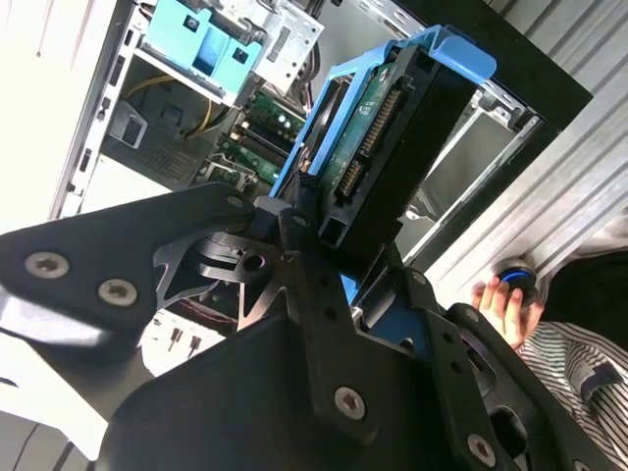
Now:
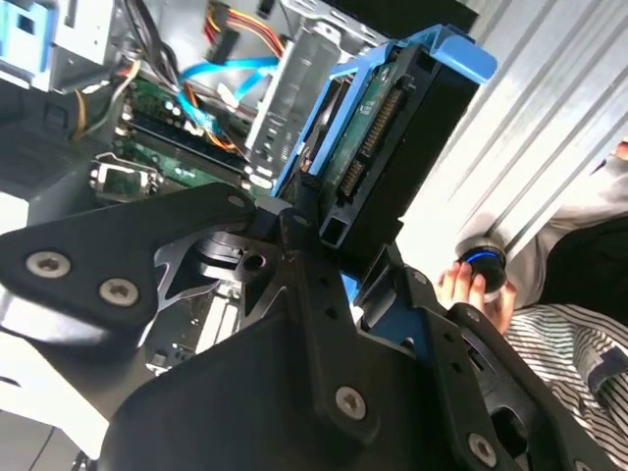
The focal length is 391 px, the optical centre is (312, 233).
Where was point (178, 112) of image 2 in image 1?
[288, 125]
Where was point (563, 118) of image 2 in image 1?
[602, 167]
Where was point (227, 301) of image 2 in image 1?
hidden
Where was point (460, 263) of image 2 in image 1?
[500, 279]
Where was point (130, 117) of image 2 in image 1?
[247, 125]
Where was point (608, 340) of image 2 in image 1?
[601, 355]
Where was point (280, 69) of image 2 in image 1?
hidden
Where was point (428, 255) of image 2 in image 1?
[469, 270]
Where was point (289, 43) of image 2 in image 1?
hidden
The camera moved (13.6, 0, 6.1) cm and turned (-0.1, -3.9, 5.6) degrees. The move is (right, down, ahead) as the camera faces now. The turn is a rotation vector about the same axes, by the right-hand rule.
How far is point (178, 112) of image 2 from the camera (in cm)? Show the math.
In image 1: (288, 125)
Lens distortion: small
Corrected for the turn = (288, 125) rotated by (0.1, 3.9, -5.6) degrees = (304, 126)
Disparity in x = 304 - 178 = 126 px
Pixels from centre = 304 - 312 = -8 px
Depth = (focal length * move right - pixels from centre * move ahead) / disparity = (391 * 13.6 - (-8) * 6.1) / 126 = (5317.6 - (-48.8)) / 126 = 5366.4 / 126 = 42.6 cm
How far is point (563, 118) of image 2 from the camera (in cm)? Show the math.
In image 1: (602, 167)
Lens distortion: small
Corrected for the turn = (602, 167) rotated by (0.1, 3.9, -5.6) degrees = (637, 132)
Disparity in x = 637 - 563 = 74 px
Pixels from centre = 637 - 312 = 325 px
Depth = (focal length * move right - pixels from centre * move ahead) / disparity = (391 * 13.6 - 325 * 6.1) / 74 = (5317.6 - 1982.5) / 74 = 3335.1 / 74 = 45.1 cm
